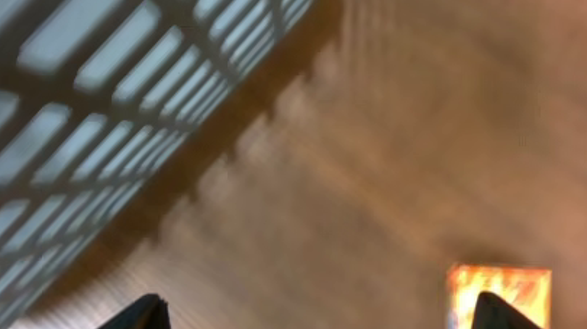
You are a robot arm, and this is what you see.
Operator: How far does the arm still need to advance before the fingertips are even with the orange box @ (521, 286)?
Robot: 0.141 m
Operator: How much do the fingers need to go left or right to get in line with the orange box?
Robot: 0.118 m right
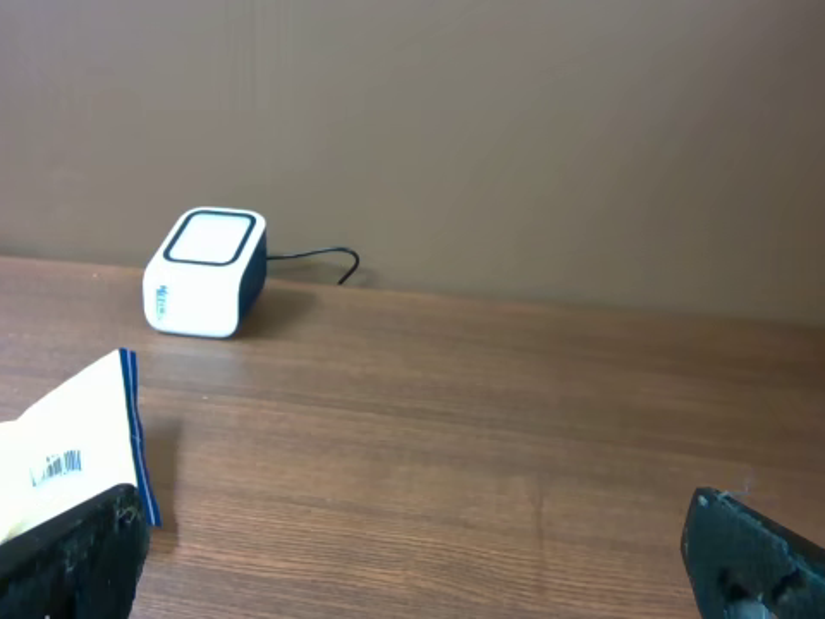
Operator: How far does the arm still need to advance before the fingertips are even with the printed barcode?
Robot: 0.174 m
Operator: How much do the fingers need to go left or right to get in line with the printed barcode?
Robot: 0.202 m left
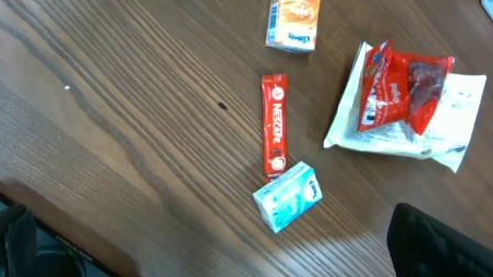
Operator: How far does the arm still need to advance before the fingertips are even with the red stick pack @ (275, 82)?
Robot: 0.309 m
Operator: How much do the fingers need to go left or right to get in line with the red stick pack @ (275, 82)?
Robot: 0.074 m right
